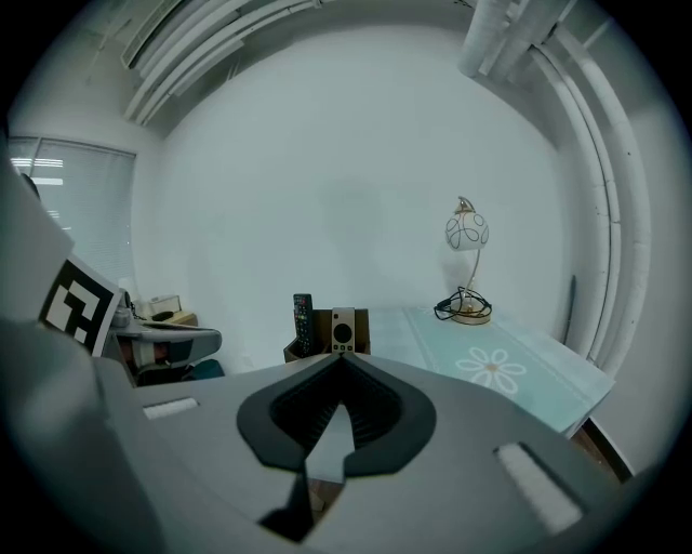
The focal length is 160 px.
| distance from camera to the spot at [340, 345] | 276 millimetres. |
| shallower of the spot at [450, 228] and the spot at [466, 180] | The spot at [450, 228]. |
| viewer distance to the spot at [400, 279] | 682 millimetres. |
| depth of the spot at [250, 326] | 899 millimetres. |
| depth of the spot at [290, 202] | 720 millimetres. |
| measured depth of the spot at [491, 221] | 557 millimetres. |
